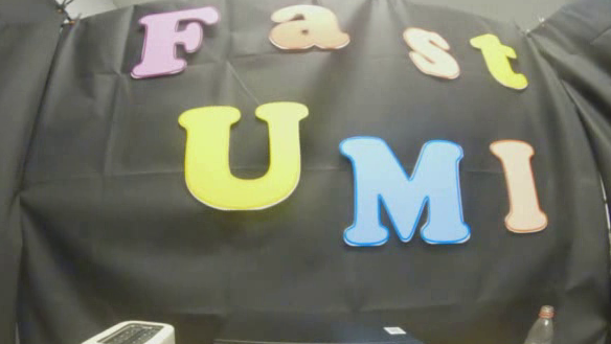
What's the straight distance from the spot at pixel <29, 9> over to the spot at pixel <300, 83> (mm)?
It comes to 1145 mm.

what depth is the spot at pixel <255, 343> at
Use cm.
Roughly 44.7 cm from the viewpoint.

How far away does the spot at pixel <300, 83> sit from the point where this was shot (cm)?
99.5 cm.

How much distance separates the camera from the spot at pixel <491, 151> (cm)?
I'd estimate 96.1 cm.

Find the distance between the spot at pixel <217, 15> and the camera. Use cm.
111.7 cm.

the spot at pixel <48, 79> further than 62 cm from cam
Yep.

